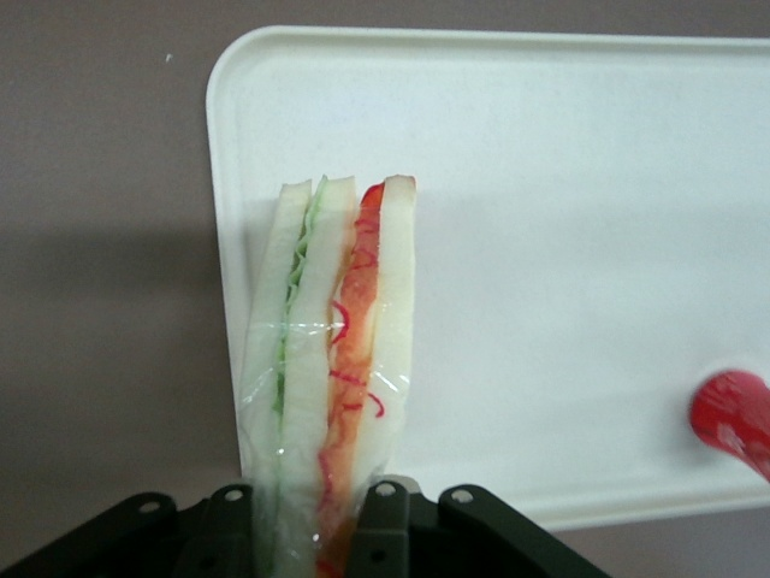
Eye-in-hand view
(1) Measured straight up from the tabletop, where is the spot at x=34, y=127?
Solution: Approx. 0 millimetres
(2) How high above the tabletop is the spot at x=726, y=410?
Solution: Approx. 16 millimetres
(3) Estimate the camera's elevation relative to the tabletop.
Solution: Approx. 236 millimetres
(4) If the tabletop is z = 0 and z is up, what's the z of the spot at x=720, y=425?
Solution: Approx. 17 millimetres
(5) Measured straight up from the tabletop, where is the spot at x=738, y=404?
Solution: Approx. 18 millimetres
